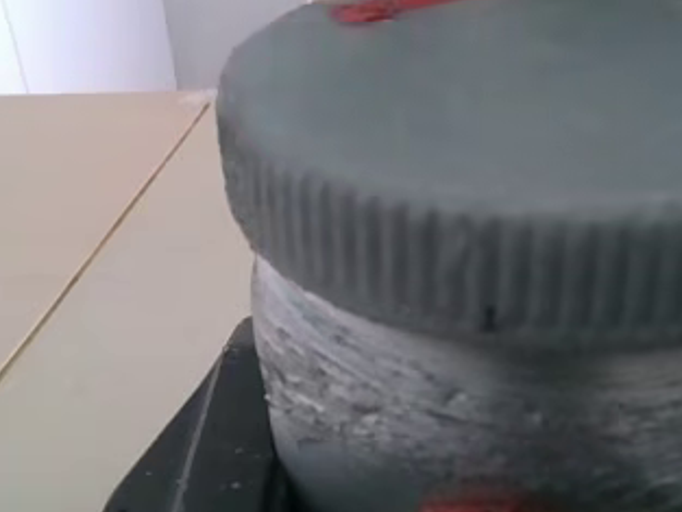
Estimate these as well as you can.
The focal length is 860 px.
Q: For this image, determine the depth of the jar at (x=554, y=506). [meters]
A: 0.056 meters.
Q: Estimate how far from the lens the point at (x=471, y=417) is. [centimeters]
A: 5.4 centimeters.
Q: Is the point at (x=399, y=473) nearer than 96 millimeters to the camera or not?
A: Yes.
